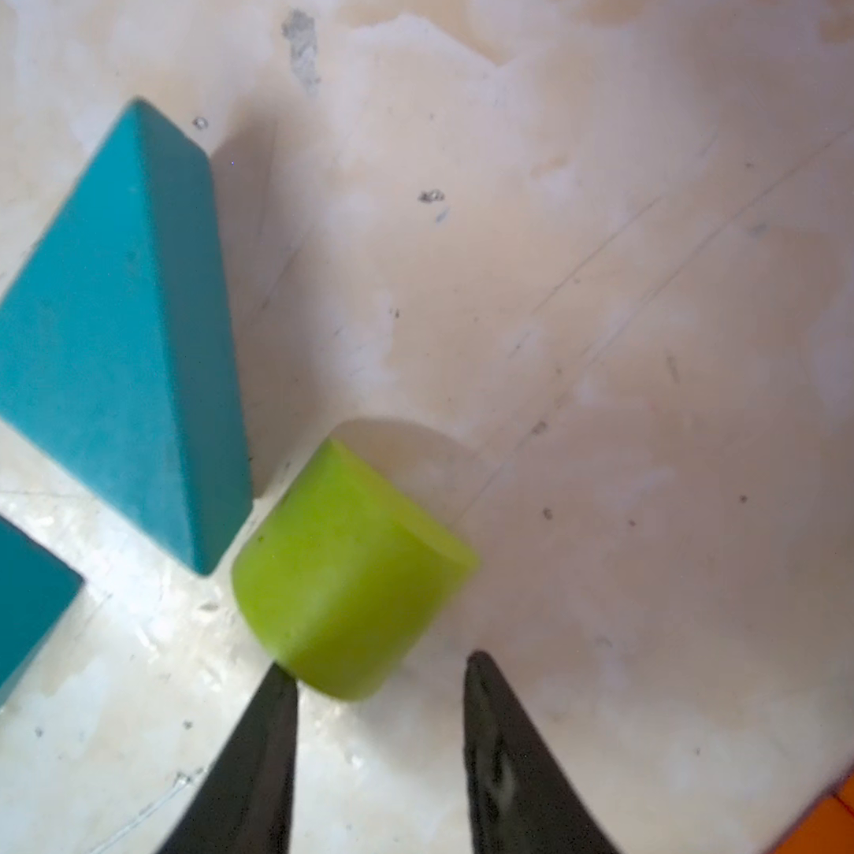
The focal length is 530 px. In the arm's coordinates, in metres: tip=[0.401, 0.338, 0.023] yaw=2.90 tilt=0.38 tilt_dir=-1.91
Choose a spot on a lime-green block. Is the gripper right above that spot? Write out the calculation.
Lime-green block: at (353, 568)
Spot straight below the gripper: (373, 698)
Error right in the picture ~ -0.004 m
Error up in the picture ~ 0.027 m
Picture right, in the arm's axes = (cos(yaw), sin(yaw)) = (cos(2.90), sin(2.90)) = (-0.971, 0.239)
Picture up, in the arm's axes = (-sin(yaw), cos(yaw)) = (-0.239, -0.971)
Move = error right * picture right + error up * picture up = -0.004 * (-0.971, 0.239) + 0.027 * (-0.239, -0.971) = (-0.003, -0.027) m
New position = tip + move = (0.401, 0.338) + (-0.003, -0.027) = (0.398, 0.311) m
Length of the move = sqrt((-0.003)**2 + (-0.027)**2) = 0.027 m
Lined up (within 0.02 m)? 0.027 >= 0.02, so no
